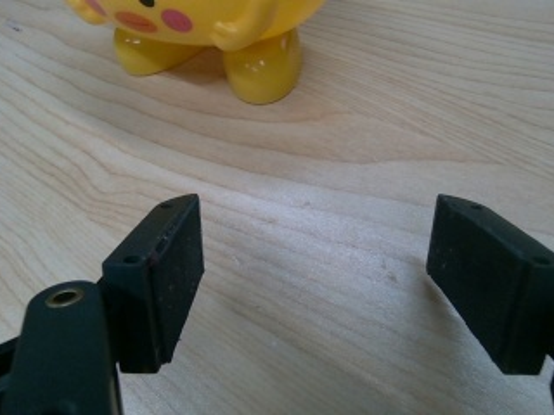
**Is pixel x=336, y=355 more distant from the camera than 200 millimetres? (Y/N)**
N

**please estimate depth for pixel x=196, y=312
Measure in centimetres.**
11.4 centimetres

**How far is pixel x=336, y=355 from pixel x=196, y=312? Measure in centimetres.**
4.3 centimetres

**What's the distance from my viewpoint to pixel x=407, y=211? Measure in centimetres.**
12.0 centimetres

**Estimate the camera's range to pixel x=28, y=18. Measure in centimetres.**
21.6 centimetres

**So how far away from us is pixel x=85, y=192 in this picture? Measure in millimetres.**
144 millimetres

